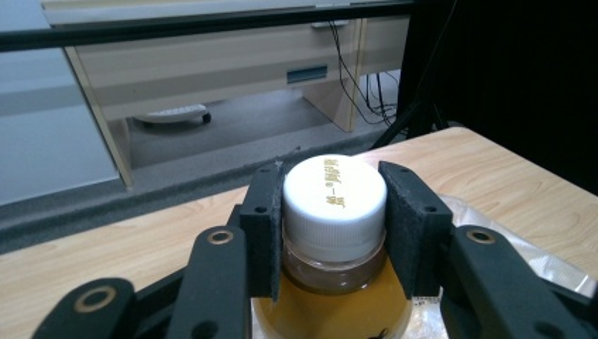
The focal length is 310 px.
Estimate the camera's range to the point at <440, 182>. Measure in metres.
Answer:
Approximately 0.452m.
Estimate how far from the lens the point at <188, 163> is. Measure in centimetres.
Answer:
Approximately 153.5cm.
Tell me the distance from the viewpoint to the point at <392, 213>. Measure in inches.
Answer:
Approximately 3.3in.
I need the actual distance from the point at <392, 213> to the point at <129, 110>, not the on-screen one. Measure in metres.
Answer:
Approximately 1.364m.
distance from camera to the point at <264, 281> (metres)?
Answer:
Approximately 0.074m.
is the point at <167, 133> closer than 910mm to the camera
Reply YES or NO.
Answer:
NO.
